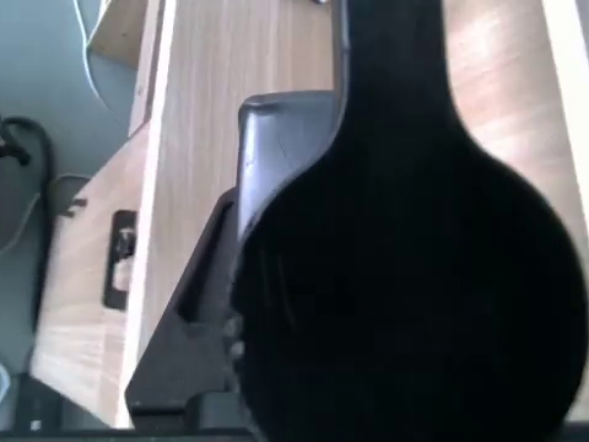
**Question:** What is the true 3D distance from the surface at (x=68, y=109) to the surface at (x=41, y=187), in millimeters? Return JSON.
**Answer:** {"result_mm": 207}

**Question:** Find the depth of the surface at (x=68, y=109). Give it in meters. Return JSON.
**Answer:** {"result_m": 0.945}

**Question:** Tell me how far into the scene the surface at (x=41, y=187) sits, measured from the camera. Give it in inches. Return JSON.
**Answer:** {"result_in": 34.5}

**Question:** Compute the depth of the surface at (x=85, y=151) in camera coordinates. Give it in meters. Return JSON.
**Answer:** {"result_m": 0.953}

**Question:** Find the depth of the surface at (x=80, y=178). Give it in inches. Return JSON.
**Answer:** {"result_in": 36.9}

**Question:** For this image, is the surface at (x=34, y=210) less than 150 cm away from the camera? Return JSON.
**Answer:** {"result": true}

